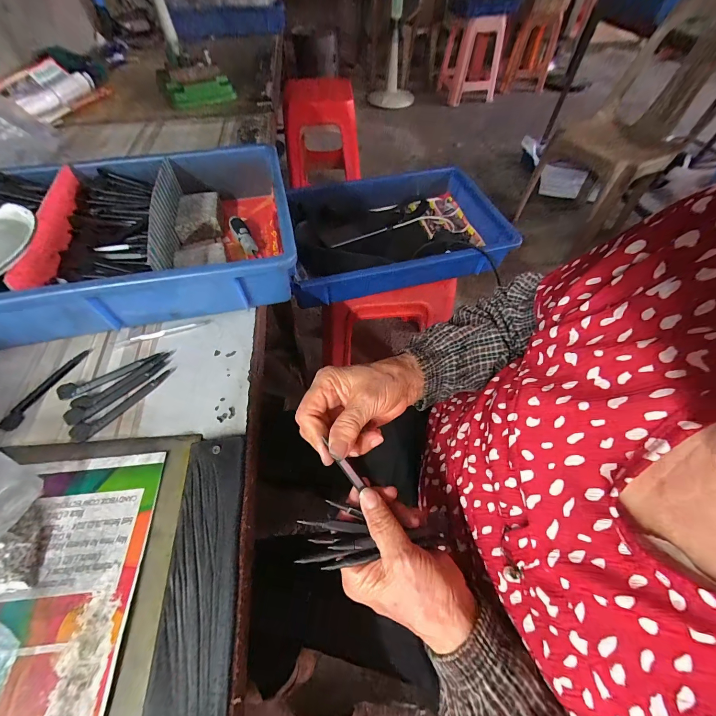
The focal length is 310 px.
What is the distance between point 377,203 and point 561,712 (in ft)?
2.56

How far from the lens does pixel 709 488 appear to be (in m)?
0.15

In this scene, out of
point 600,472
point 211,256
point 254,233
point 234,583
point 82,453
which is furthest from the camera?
point 254,233

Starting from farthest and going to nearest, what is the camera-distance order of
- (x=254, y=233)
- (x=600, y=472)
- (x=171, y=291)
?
(x=254, y=233) → (x=171, y=291) → (x=600, y=472)

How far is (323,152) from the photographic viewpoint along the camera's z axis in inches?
71.58

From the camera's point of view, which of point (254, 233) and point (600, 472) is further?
point (254, 233)

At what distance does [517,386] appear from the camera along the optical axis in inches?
9.73

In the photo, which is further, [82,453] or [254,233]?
[254,233]

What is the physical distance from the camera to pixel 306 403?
0.25 metres

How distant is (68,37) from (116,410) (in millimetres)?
1794

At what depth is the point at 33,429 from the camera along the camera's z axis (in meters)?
0.30

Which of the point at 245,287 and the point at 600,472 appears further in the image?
the point at 245,287

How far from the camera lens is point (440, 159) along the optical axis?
2.20 metres

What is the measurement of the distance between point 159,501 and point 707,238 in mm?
416

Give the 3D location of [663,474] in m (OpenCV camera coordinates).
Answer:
(0.167, 0.064, 0.169)

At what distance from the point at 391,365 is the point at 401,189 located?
1.867 feet

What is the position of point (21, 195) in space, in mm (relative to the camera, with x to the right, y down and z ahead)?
(-470, -226, 431)

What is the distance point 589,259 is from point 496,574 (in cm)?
27.3

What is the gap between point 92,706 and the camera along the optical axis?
0.642 ft

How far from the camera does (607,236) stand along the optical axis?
5.081 feet

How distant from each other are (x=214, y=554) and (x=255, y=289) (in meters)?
0.26

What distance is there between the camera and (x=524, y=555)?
0.22 meters

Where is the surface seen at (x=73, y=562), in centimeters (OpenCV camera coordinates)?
(-22.0, 15.8, 24.0)
